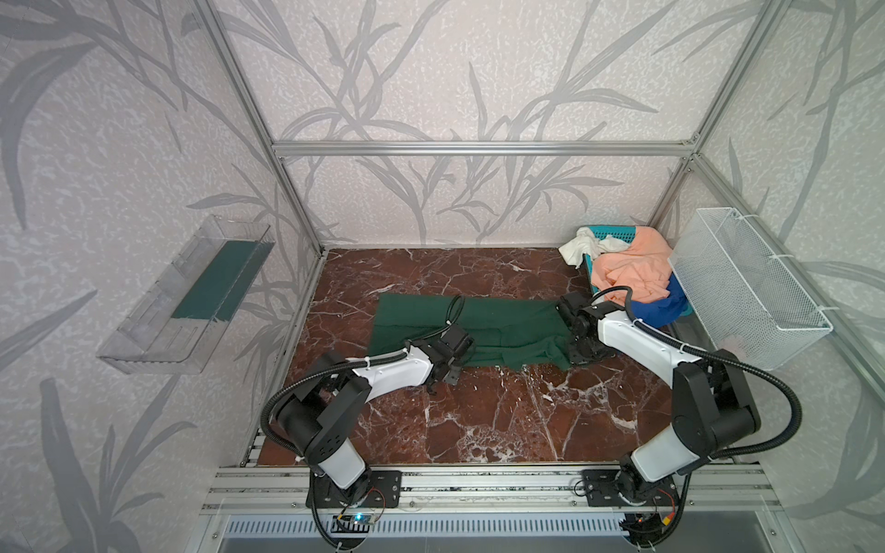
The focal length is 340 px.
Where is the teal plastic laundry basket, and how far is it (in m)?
(628, 232), 1.167 m
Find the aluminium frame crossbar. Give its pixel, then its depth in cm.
(659, 149), 97.1 cm
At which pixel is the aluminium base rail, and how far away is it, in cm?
(449, 489), 76.2 cm
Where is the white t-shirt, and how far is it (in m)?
(584, 246), 1.094 m
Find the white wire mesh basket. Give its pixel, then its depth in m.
(758, 308), 0.640 m
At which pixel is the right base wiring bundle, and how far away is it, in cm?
(652, 529), 71.4 cm
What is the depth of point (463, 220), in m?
1.206
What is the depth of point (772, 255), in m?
0.708
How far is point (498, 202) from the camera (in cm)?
114.7
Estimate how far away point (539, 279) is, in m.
1.156
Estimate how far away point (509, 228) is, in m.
1.235
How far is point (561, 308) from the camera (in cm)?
78.1
